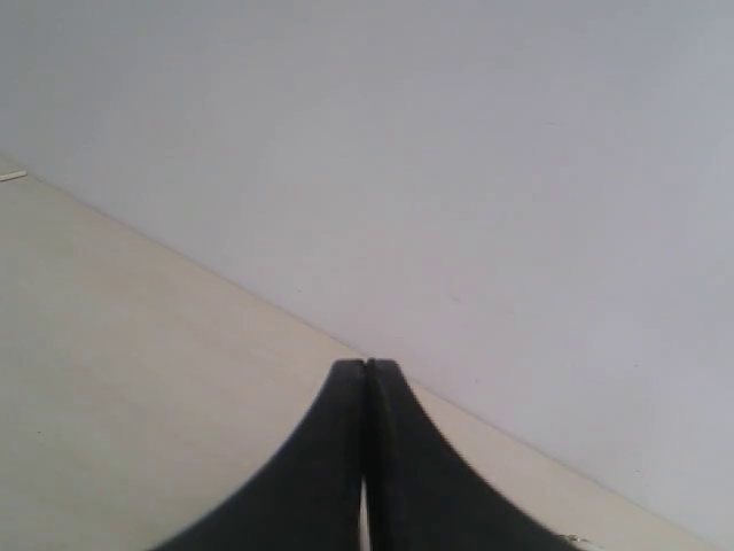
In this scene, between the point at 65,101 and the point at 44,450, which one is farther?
the point at 65,101

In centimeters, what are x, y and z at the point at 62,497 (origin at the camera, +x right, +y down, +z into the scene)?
(-17.7, 14.5, 33.3)

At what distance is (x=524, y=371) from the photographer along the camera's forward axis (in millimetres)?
668

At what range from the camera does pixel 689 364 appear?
64.2 centimetres

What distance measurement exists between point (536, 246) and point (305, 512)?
0.580 m

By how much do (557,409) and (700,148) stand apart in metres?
0.329

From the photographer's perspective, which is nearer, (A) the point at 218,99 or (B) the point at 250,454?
(B) the point at 250,454

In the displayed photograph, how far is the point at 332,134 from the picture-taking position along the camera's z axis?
1.939 feet

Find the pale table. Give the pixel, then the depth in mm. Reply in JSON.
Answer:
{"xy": [139, 380], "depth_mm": 452}

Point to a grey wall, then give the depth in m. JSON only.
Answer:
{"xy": [459, 172], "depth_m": 0.591}

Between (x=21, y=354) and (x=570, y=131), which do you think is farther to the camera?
(x=570, y=131)

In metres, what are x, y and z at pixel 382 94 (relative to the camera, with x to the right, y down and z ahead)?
(0.018, -0.157, 0.570)

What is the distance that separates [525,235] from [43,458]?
0.474 meters

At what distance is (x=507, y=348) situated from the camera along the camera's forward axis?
66.0cm

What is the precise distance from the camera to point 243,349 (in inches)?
22.28

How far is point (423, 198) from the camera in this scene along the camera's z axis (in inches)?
23.84

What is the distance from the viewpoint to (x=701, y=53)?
0.526 meters

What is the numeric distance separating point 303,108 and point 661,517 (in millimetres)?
669

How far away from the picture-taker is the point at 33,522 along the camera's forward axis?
312 millimetres
